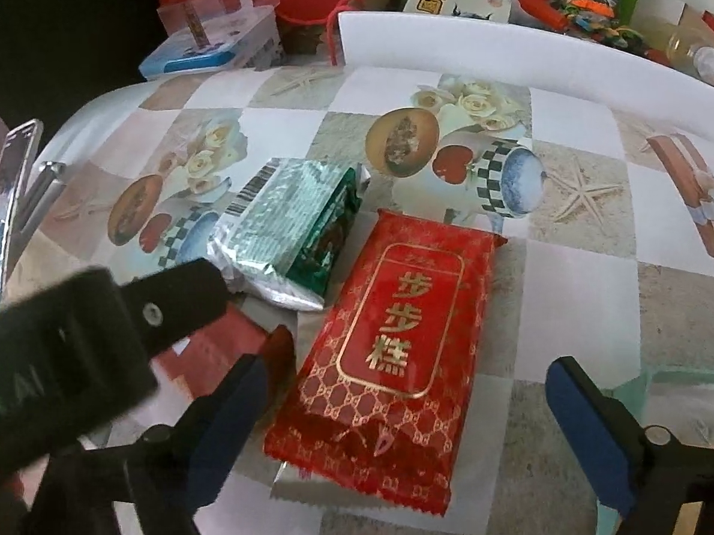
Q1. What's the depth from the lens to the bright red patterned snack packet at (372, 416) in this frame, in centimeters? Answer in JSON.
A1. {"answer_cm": 10.5}

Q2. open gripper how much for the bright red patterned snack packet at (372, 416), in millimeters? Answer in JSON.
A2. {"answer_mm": 55}

